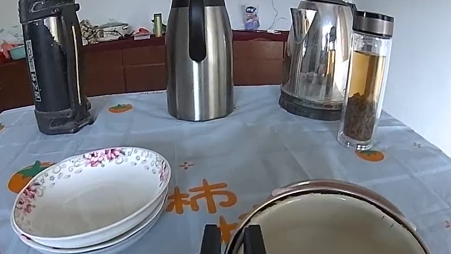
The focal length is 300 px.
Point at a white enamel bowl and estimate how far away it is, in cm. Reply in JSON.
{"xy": [90, 198], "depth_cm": 31.6}
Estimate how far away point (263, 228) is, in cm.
14.0
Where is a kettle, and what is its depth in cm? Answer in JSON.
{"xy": [200, 39], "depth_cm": 42.5}
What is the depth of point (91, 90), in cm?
204.8
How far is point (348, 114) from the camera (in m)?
0.440
